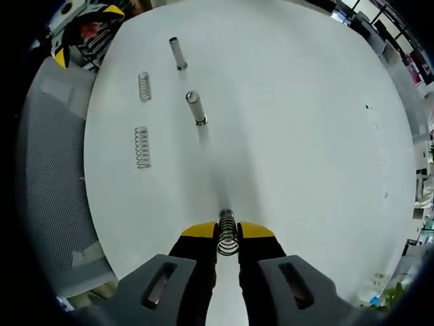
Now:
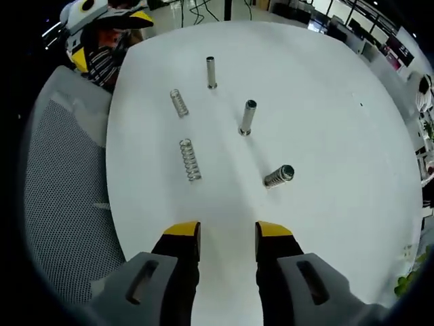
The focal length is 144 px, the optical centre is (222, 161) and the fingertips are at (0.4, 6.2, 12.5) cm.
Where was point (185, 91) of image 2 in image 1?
[153, 73]
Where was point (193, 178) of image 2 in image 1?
[142, 166]
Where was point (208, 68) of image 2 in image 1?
[173, 49]
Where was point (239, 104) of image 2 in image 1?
[206, 90]
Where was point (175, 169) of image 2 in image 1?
[128, 155]
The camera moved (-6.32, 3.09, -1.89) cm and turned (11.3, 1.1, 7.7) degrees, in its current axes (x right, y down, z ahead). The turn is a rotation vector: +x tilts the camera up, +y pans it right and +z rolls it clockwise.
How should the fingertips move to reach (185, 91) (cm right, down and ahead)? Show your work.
Match in image 1: (153, 73)
Lens distortion: too large to triangulate
Depth: about 21.7 cm
Right of the camera: about -6.2 cm
Down from the camera: about -11.7 cm
Offset = (right, down, depth) - fingertips = (-6.2, -11.7, 21.7) - (0.4, 6.2, 12.5) = (-6.6, -17.9, 9.2) cm
Between the fingers? no
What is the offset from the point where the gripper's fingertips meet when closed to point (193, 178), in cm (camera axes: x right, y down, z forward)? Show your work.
Match in image 1: (142, 166)
Lens distortion: too large to triangulate
Depth: about 17.0 cm
Right of the camera = (x - centre x) * depth / focal length = (193 - 222) * 17.0 / 144 = -3.4 cm
Down from the camera = (y - centre y) * depth / focal length = (178 - 161) * 17.0 / 144 = 2.0 cm
Offset = (right, down, depth) - fingertips = (-3.4, 2.0, 17.0) - (0.4, 6.2, 12.5) = (-3.8, -4.2, 4.5) cm
Between the fingers? no
